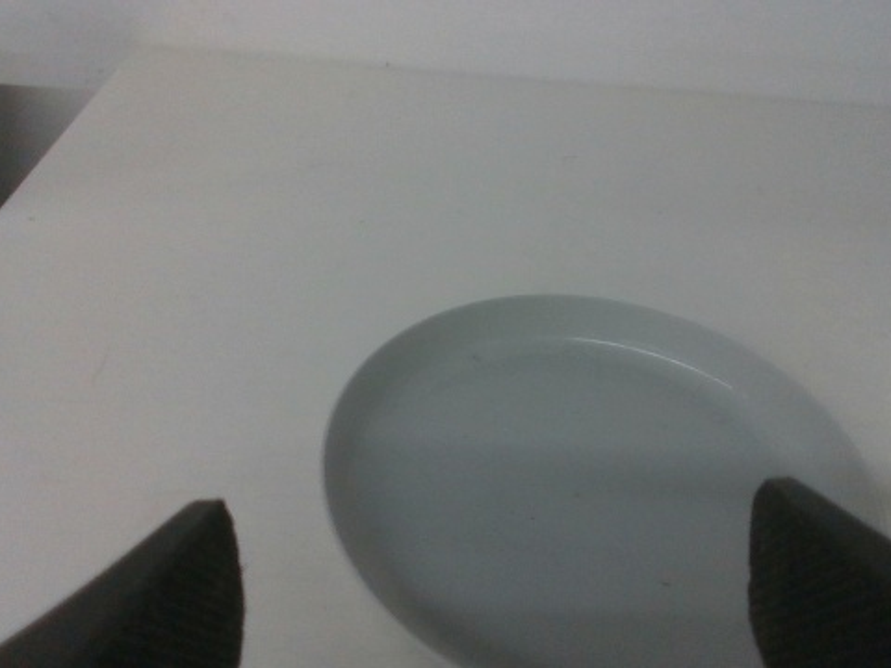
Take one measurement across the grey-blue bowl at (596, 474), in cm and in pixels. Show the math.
Real size ≈ 18.2 cm
Edge pixels: (325, 481), (869, 481)
Size in the image = 869 - 325 = 544 px
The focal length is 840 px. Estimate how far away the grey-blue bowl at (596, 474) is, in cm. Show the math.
Depth = focal length * real size / size in the image = 840 * 18.2 / 544 = 28.1 cm
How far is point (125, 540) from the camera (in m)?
0.260
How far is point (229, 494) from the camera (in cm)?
27.8
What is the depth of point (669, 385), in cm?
34.0
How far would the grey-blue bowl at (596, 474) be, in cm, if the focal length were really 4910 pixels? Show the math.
Depth = focal length * real size / size in the image = 4910 * 18.2 / 544 = 164.3 cm
